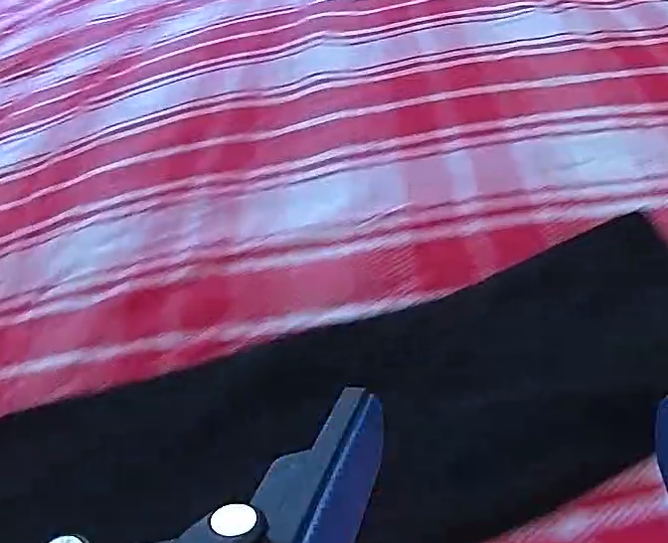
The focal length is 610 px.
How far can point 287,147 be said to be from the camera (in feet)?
1.28

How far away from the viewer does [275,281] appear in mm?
312

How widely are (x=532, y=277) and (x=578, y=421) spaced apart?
3.13 inches

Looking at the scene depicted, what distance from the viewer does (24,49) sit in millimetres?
719

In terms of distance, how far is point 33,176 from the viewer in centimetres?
46.6

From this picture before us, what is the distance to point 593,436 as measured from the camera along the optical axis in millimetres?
200

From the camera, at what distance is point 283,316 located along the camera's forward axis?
11.63 inches

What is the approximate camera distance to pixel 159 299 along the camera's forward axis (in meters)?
0.33

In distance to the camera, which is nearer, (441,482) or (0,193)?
(441,482)

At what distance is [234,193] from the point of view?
372mm

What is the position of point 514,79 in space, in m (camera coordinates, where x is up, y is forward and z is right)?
(0.129, 0.381, 0.117)

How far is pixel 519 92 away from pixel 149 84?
0.33 meters

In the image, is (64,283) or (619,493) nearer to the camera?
(619,493)

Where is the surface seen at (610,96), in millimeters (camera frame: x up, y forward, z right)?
(111, 345, 171)

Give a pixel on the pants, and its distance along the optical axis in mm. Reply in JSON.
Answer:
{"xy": [411, 402], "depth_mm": 239}

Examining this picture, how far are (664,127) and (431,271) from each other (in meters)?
0.17

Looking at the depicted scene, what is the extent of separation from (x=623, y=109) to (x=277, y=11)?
35.6cm

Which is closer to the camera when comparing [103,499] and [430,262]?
[103,499]
